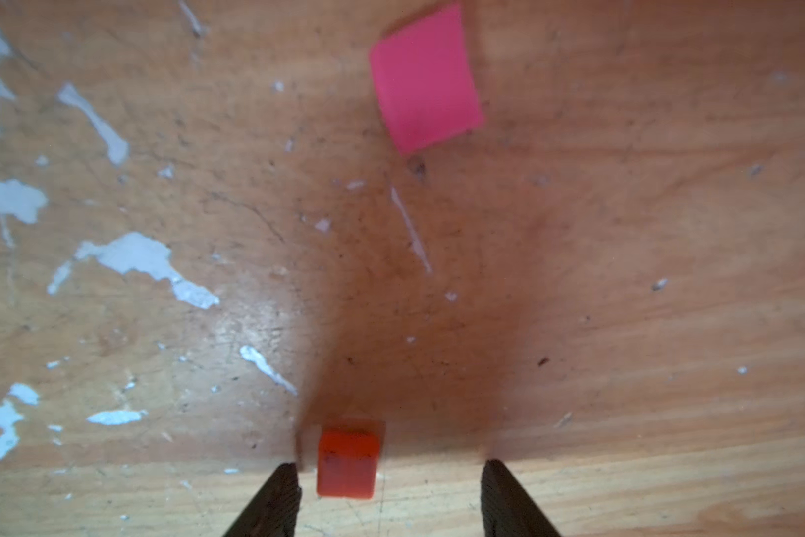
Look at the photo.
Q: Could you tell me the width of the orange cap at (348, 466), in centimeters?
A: 1.7 cm
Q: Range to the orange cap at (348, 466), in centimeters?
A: 9.6 cm
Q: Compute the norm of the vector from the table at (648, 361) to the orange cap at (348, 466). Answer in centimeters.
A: 8.9 cm
